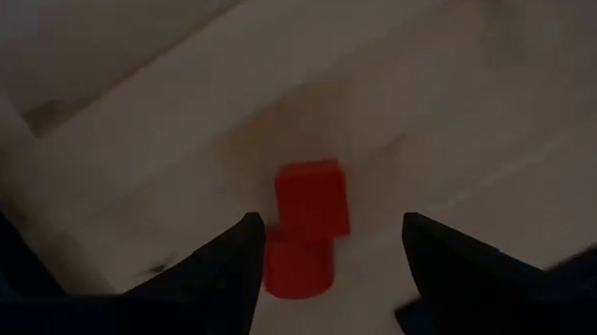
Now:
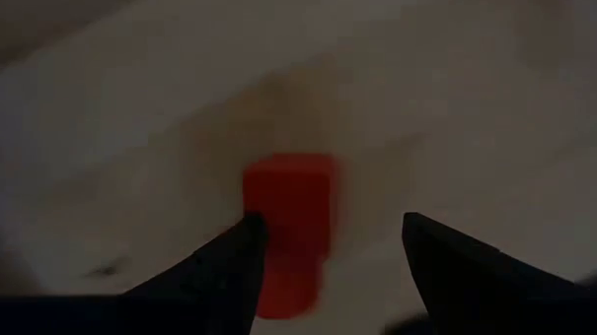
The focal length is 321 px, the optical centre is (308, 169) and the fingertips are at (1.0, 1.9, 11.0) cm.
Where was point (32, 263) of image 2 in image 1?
[98, 263]
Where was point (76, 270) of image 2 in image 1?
[135, 267]
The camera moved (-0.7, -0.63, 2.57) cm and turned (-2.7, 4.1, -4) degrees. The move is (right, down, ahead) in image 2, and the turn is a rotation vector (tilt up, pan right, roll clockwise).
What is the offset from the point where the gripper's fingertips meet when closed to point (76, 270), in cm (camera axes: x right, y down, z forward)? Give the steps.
Match in image 1: (135, 267)
Lens distortion: small
Corrected for the turn = (135, 267) rotated by (2.7, -4.1, 4) degrees = (100, 241)
Shift in y = 241 - 270 = -29 px
Pixels from centre = 241 - 169 = 72 px
Depth = (focal length * move down - pixels from centre * move ahead) / shift = (321 * (-0.63) - 72 * 2.57) / (-29) = (-202.23 - 185.04) / (-29) = -387.27 / (-29) = 13.4 cm
Right of the camera = (x - centre x) * depth / focal length = (76 - 308) * 13.4 / 321 = -9.7 cm
Down from the camera = (y - centre y) * depth / focal length = (270 - 169) * 13.4 / 321 = 4.2 cm
Offset = (right, down, depth) - fingertips = (-9.7, 4.2, 13.4) - (1.0, 1.9, 11.0) = (-10.7, 2.3, 2.4) cm
Between the fingers? no
